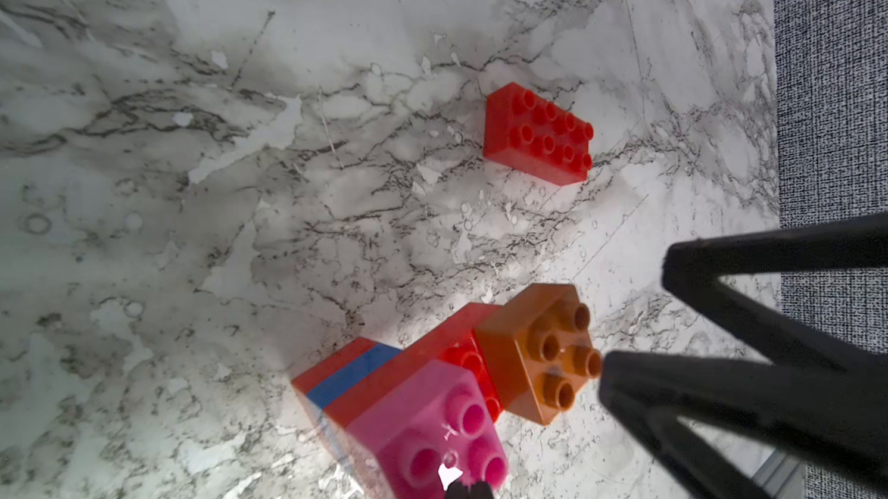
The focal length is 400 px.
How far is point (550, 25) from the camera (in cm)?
22.4
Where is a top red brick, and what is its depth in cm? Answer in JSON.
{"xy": [537, 139], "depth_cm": 19.5}
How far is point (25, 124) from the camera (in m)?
0.104
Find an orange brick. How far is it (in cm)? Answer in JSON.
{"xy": [533, 339], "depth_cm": 11.6}
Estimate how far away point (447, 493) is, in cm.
8.9
